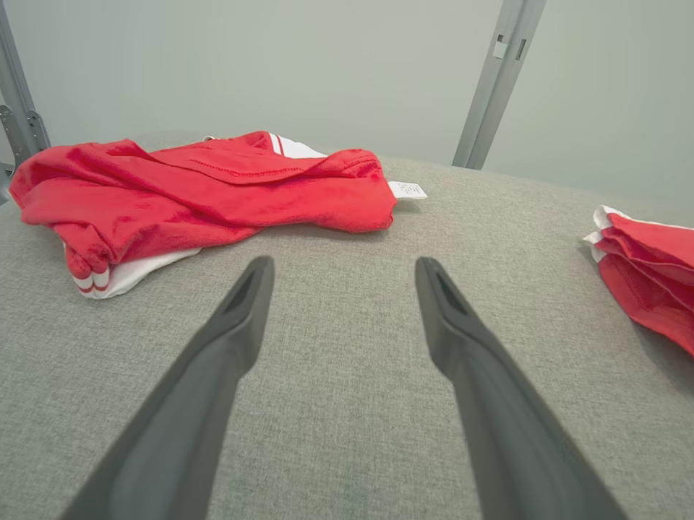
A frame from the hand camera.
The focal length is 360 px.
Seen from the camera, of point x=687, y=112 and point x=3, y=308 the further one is point x=687, y=112.
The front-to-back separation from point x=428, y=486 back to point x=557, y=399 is 0.038 m.
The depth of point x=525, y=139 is 0.743 m.
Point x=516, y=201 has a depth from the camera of 0.379 m.
